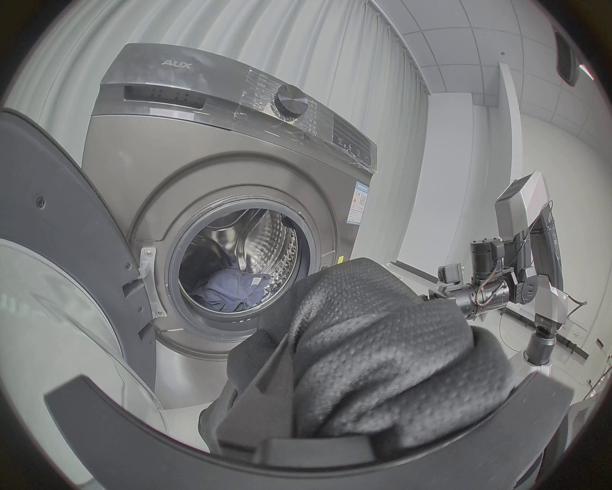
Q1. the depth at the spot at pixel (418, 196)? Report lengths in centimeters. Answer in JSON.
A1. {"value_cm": 207.6}

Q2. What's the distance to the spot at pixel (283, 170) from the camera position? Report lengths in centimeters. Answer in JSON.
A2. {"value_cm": 28.4}

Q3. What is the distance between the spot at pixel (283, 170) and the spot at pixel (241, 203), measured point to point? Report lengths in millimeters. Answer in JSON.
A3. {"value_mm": 96}

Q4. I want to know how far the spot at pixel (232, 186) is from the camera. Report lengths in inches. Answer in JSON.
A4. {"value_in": 9.7}

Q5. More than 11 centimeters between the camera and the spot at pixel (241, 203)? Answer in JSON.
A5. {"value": true}

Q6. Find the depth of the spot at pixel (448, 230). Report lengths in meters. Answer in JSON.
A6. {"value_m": 1.819}

